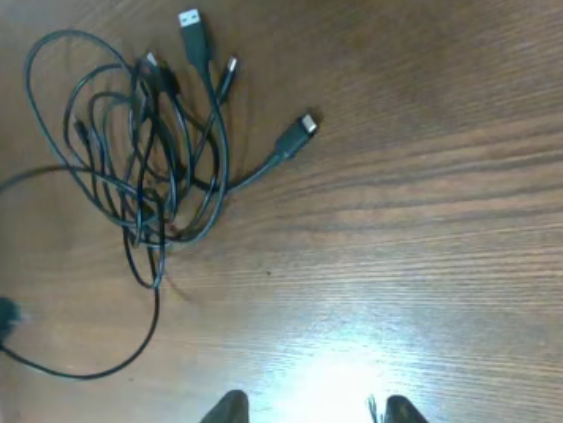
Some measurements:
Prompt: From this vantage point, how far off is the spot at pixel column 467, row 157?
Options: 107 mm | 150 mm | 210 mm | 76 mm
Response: 210 mm

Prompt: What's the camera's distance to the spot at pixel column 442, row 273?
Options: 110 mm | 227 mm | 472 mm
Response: 227 mm

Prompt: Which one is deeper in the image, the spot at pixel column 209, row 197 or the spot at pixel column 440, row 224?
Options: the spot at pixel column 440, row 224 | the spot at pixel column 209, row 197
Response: the spot at pixel column 209, row 197

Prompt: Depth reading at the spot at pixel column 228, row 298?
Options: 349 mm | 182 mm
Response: 349 mm

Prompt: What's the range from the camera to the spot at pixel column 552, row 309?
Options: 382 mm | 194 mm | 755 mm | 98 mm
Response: 194 mm

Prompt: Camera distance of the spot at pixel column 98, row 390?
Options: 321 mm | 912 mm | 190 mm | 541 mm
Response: 541 mm

